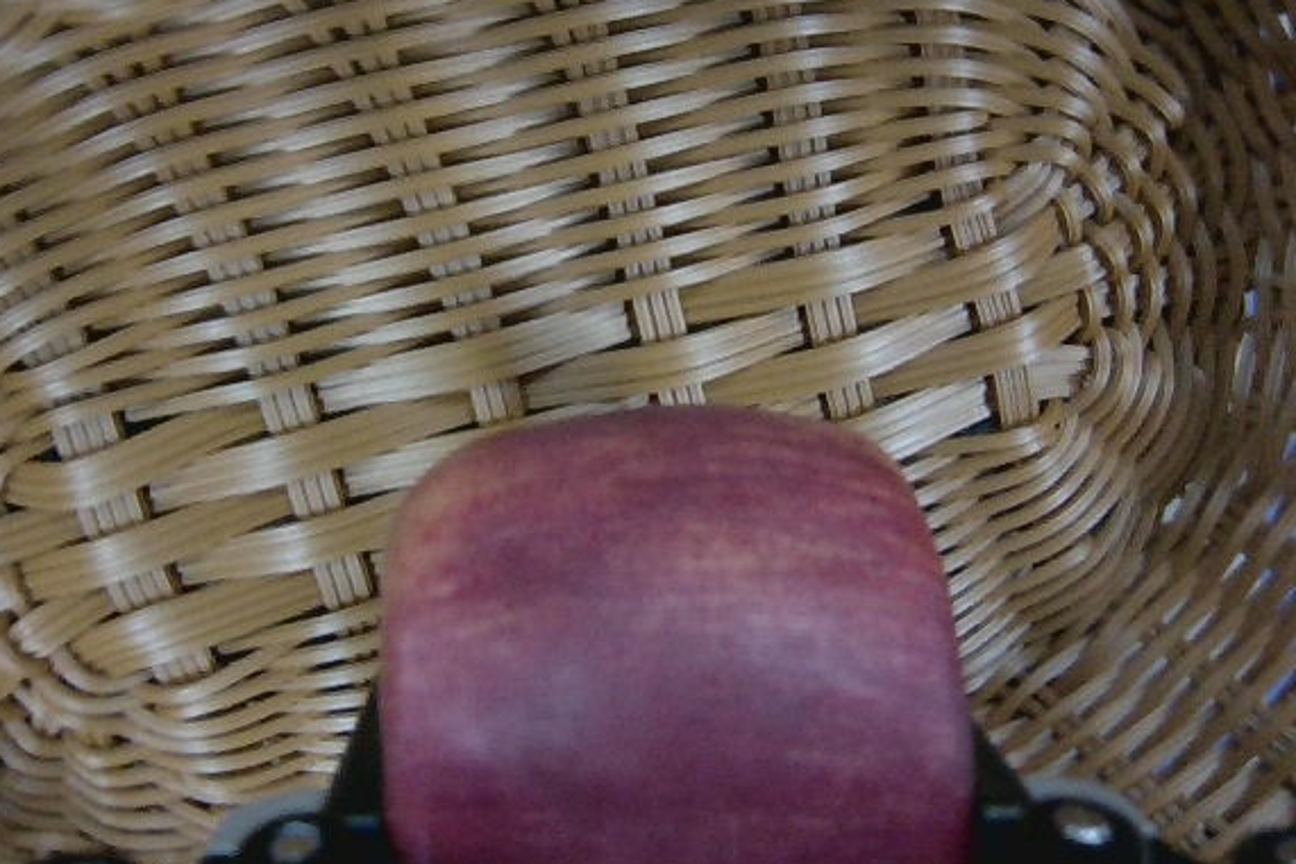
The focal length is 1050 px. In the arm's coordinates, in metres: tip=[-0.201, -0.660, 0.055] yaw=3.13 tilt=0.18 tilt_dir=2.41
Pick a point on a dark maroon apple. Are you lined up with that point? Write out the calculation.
Dark maroon apple: pixel (672, 656)
Going straight down, the gripper lands at: (610, 598)
Offset right in the image ≈ -0.004 m
Offset up in the image ≈ 0.030 m (measured in the arm's xy plane; from this camera angle, the point appears below the landing spot)
Image right, in the arm's axes = (cos(yaw), sin(yaw)) = (cos(3.13), sin(3.13)) = (-1.000, 0.012)
Image up, in the arm's axes = (-sin(yaw), cos(yaw)) = (-0.012, -1.000)
Move = offset right × image right + offset up × image up = -0.004 × (-1.000, 0.012) + 0.030 × (-0.012, -1.000) = (0.004, -0.030) m
Goal = tip + move = (-0.201, -0.660) + (0.004, -0.030) = (-0.197, -0.690) m
Length of the move = √(0.004² + (-0.030)²) = 0.030 m
Lined up (within 0.02 m)? 0.030 ≥ 0.02, so no
